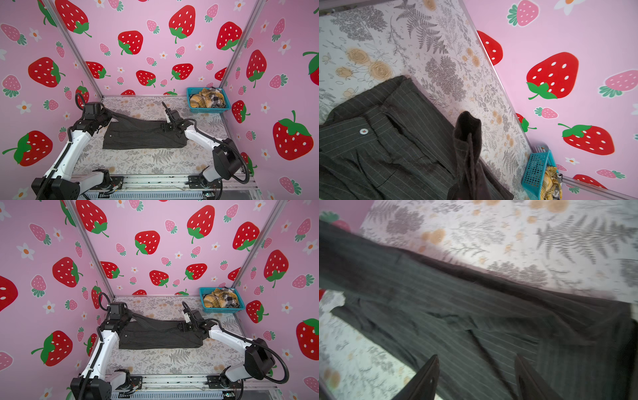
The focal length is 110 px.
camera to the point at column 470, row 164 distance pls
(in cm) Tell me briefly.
Around 8.7 cm.
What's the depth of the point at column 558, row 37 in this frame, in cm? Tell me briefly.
The point at column 558, row 37 sits about 35.1 cm away.
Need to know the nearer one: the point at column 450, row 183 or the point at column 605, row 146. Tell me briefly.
The point at column 450, row 183, I think.
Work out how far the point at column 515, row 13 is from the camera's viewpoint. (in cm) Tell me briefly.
I'd estimate 37.2 cm.
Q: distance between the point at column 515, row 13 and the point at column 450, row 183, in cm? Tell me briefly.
~54.0 cm
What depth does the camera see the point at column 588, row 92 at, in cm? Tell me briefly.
It's roughly 39.5 cm from the lens.
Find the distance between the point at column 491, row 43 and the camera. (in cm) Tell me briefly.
Approximately 47.7 cm.
